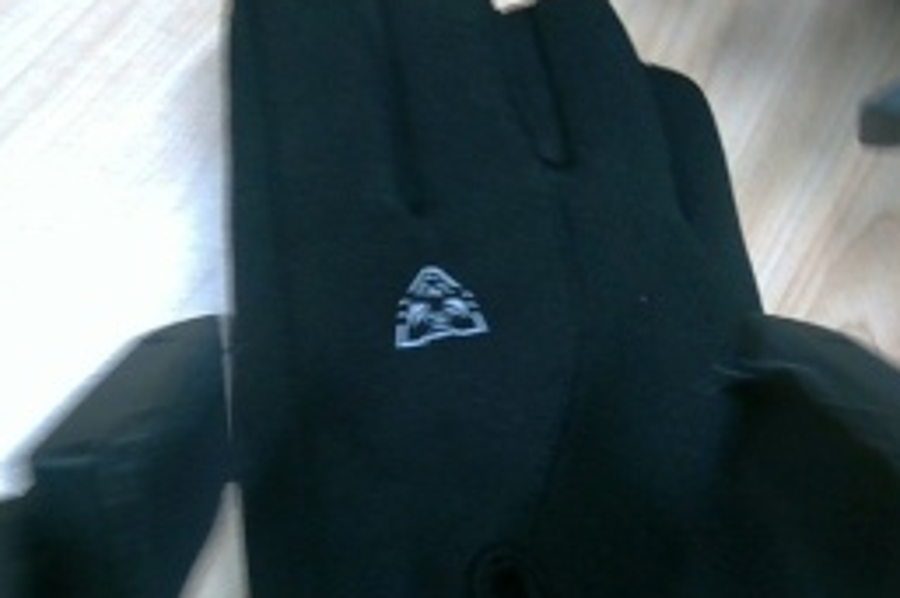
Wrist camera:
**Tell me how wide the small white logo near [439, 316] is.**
13 mm

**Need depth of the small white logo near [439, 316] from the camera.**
131 mm

